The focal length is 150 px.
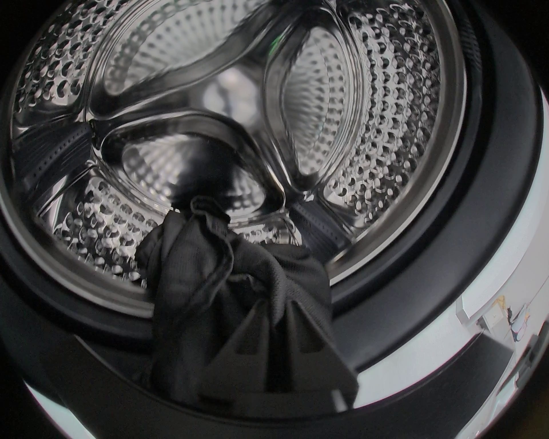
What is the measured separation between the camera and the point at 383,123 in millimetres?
202

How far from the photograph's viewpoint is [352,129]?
0.258 metres

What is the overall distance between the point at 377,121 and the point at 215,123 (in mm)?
282

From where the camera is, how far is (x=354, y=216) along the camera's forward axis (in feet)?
0.839

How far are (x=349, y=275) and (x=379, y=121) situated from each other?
0.279m

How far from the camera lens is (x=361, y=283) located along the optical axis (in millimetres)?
110

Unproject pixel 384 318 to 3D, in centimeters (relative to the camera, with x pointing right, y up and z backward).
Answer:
(8.4, -7.6, -8.4)

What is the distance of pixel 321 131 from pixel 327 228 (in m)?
0.201

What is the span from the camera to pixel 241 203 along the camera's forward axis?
1.047 ft

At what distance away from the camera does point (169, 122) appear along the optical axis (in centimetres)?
16.5

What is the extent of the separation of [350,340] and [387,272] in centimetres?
6.4

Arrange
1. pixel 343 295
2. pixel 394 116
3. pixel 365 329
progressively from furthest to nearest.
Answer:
pixel 394 116 → pixel 343 295 → pixel 365 329

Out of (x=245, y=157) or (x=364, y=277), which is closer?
(x=364, y=277)

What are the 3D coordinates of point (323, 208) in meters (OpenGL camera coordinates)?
(0.104, 0.022, -0.305)

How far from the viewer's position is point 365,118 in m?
0.229

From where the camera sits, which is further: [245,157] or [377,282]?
[245,157]

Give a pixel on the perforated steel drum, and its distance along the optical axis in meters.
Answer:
[355, 143], 0.263 meters

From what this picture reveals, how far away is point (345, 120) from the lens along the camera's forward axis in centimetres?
25.6

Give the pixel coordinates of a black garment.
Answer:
(229, 297)
